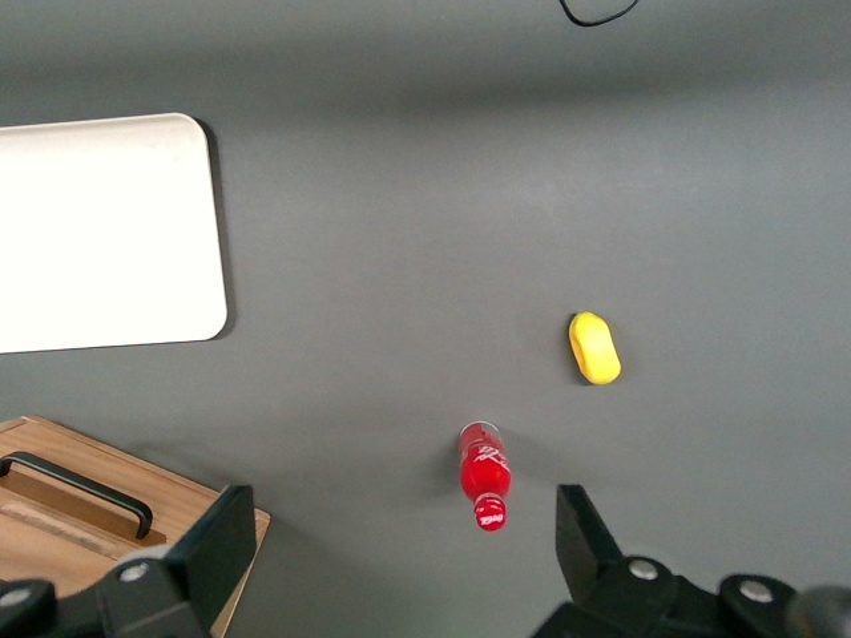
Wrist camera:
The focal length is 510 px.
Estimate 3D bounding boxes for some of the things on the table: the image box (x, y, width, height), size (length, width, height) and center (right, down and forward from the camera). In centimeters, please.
- red soda bottle: [459, 421, 52, 111]; [4.7, 3.7, 19.8]; [5.8, 15.1, 53.5] cm
- yellow computer mouse: [568, 311, 53, 73]; [8.2, 4.5, 4.4]; [19.3, 3.3, 59.5] cm

